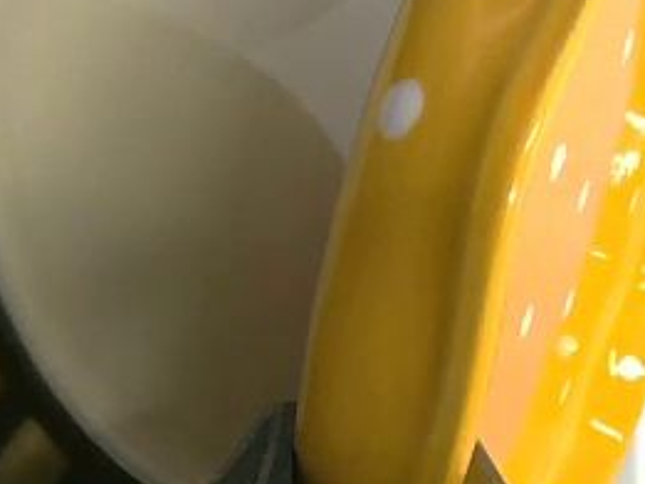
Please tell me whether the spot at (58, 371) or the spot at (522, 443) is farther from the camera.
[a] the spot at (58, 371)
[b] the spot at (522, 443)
b
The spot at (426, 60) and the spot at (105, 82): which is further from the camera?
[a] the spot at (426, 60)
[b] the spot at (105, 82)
b
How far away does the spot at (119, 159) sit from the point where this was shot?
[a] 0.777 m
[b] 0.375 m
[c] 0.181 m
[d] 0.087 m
c
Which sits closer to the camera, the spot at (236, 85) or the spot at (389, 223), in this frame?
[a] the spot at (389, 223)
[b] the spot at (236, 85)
a
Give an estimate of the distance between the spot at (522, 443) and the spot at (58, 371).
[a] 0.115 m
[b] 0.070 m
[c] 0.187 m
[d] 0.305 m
a
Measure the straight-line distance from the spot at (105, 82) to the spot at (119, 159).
0.014 m.
